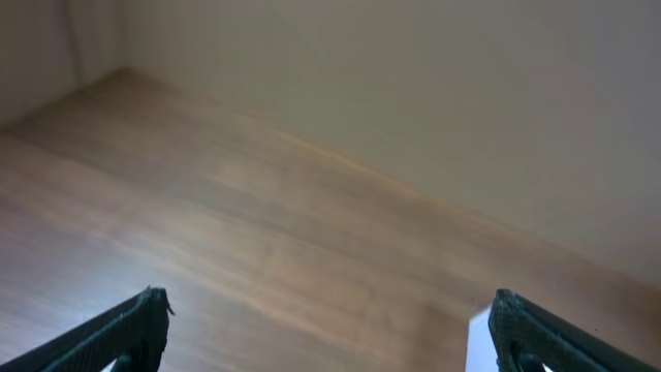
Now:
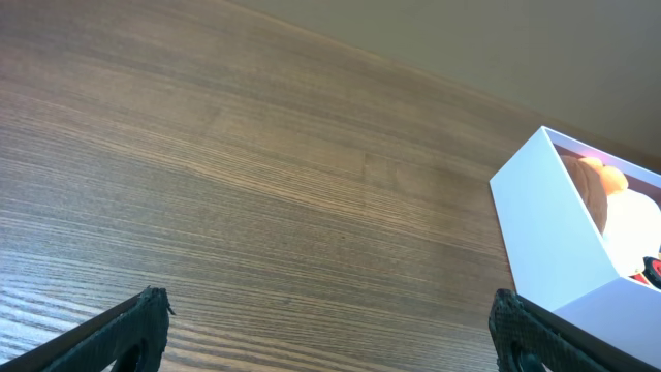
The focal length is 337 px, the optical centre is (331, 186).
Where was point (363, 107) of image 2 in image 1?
[378, 244]
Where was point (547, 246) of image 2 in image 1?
out of view
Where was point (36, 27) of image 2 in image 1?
[168, 181]
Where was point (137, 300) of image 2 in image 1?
on the gripper
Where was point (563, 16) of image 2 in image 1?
[562, 175]
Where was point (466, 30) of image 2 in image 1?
[478, 175]
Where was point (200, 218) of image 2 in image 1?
[249, 344]
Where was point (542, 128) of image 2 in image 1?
hidden
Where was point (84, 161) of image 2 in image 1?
[188, 297]
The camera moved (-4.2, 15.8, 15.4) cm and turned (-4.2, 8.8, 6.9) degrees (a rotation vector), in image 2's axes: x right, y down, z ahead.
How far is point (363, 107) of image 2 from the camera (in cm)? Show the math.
Same point in image 1: (378, 244)
Lens distortion: small
Without the rotation = (378, 244) rotated by (4.2, -8.8, -6.9) degrees = (331, 216)
Parallax in y = 216 - 107 = 109 px
Pixels from centre = 216 - 186 = 30 px
Depth = (focal length × move down - pixels from centre × move ahead) / parallax = (337 × 15.8 - 30 × 15.4) / 109 = (5324.6 - 462) / 109 = 4862.6 / 109 = 44.6 cm
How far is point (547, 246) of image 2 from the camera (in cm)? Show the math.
Same point in image 1: out of view, so can't triangulate
Depth by eye ≈ 29.2 cm
